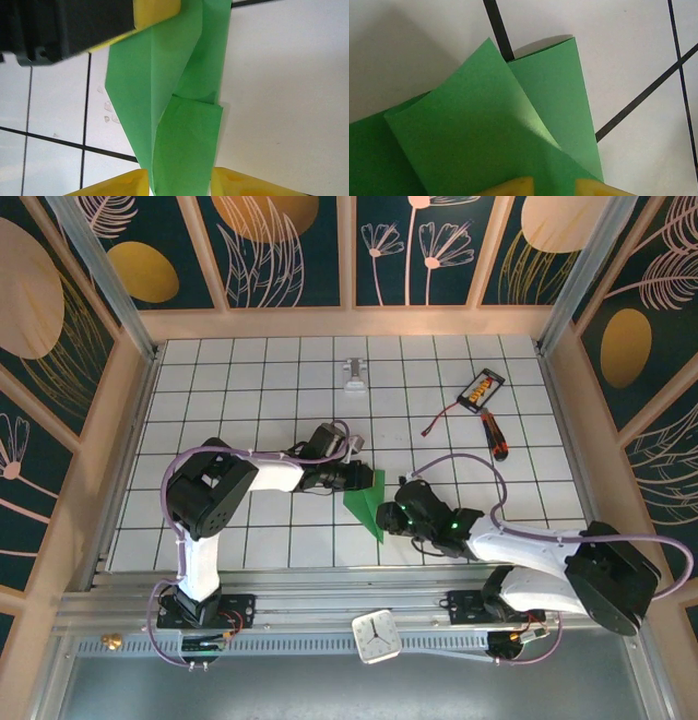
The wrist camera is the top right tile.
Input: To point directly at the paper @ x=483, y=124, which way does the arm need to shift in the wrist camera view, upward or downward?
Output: up
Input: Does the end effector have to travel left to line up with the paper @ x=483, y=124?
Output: yes
